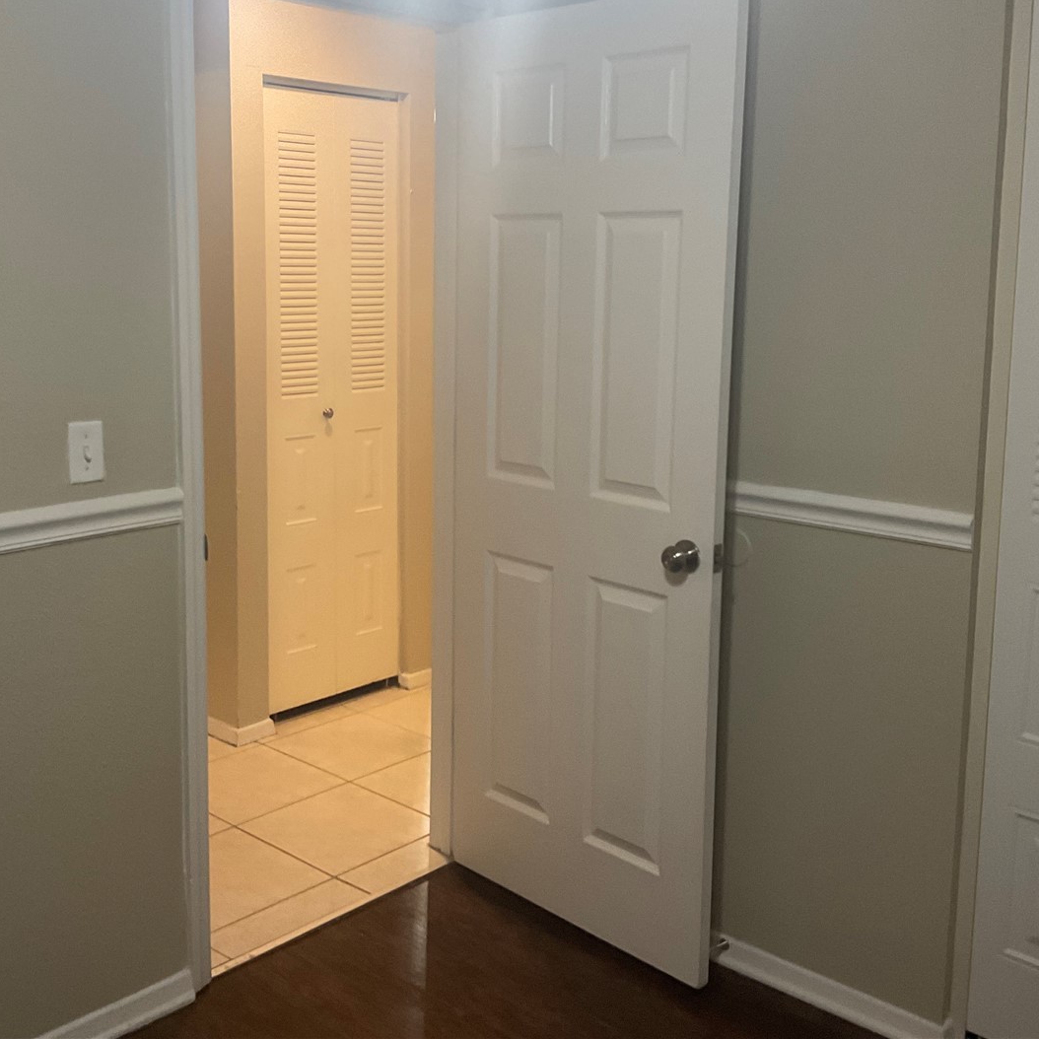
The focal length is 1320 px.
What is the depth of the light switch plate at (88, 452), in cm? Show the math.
Edge pixels: (85, 420), (87, 483)
Physical size ≈ 11.6 cm
Apparent size = √((87 - 85)² + (483 - 420)²) = 63 px
Distance = focal length × physical size / apparent size = 1320 × 11.6 / 63 = 243.0 cm
